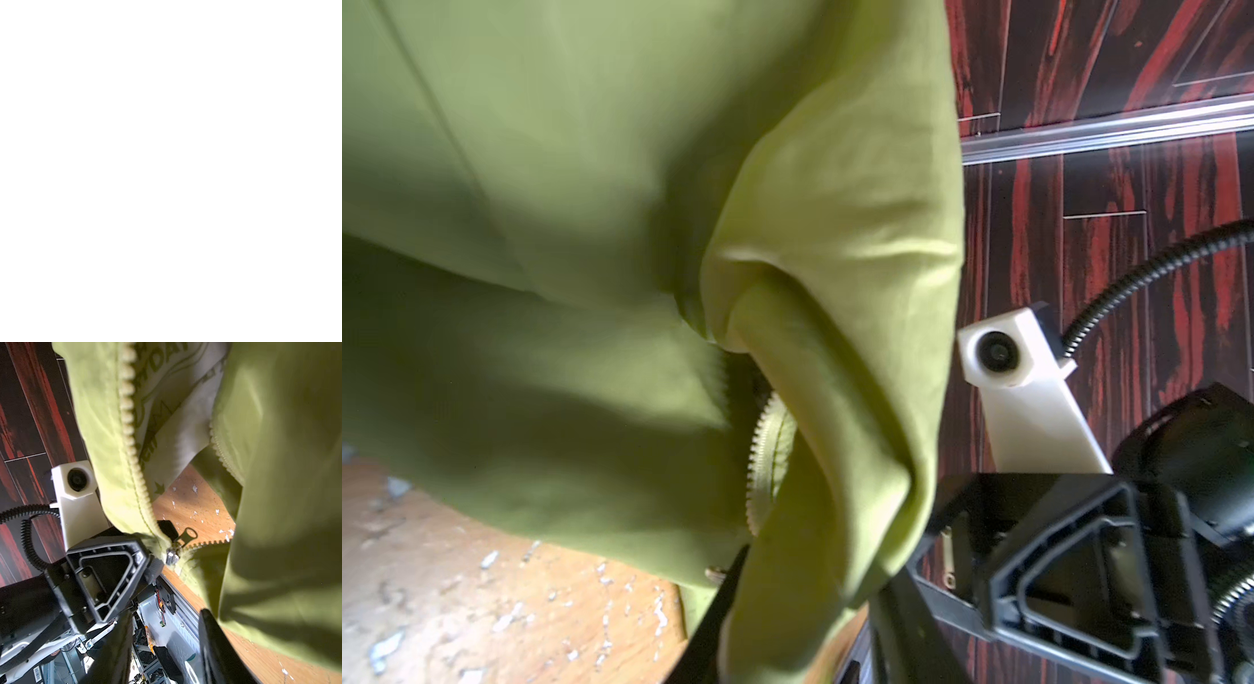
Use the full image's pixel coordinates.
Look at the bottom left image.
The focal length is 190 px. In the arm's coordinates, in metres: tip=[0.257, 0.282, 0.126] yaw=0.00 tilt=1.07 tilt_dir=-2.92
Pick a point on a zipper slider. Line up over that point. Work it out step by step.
Zipper slider: at (172, 556)
Where the gripper would land: (221, 581)
Gap right in the image ~ -0.033 m
Gap up in the image ~ -0.004 m
Image right, in the arm's axes = (cos(yaw), sin(yaw)) = (cos(0.00), sin(0.00)) = (1.000, 0.000)
Image up, in the arm's axes = (-sin(yaw), cos(yaw)) = (0.000, 1.000)
Move = gap right * image right + gap up * image up = -0.033 * (1.000, 0.000) + (-0.004) * (0.000, 1.000) = (-0.033, -0.004) m
Target = tip + move = (0.257, 0.282) + (-0.033, -0.004) = (0.224, 0.278) m
Distance to move = sqrt((-0.033)**2 + (-0.004)**2) = 0.033 m
Lined up already (within 0.02 m)? 0.033 >= 0.02, so no
